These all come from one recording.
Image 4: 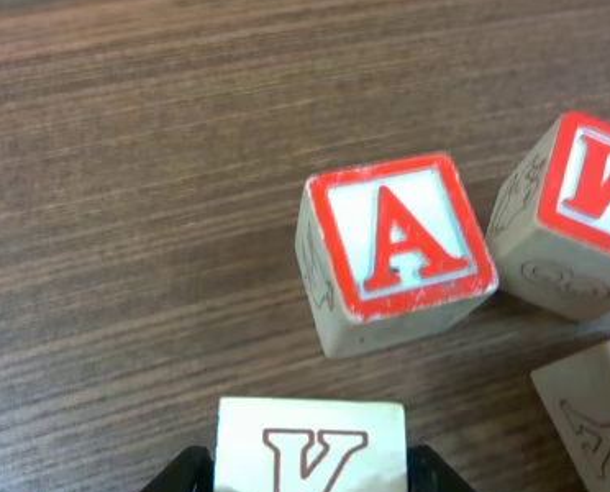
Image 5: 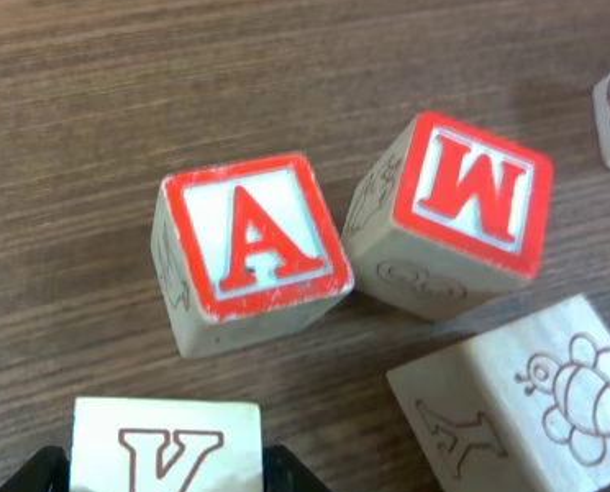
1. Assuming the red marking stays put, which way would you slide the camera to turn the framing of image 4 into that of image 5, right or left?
right
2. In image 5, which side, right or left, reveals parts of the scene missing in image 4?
right
